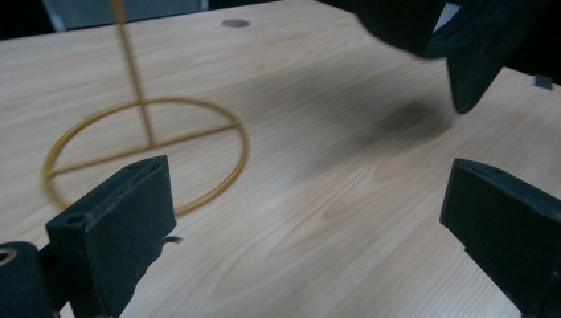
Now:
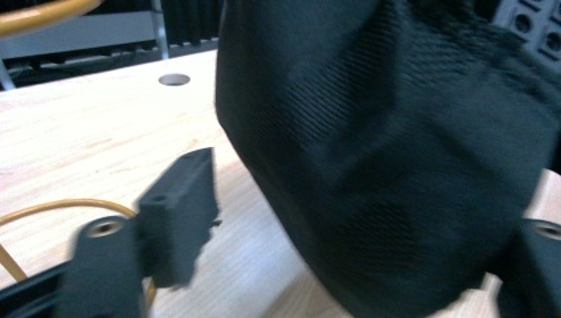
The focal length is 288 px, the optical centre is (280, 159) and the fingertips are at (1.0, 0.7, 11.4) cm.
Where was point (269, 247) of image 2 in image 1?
[339, 135]
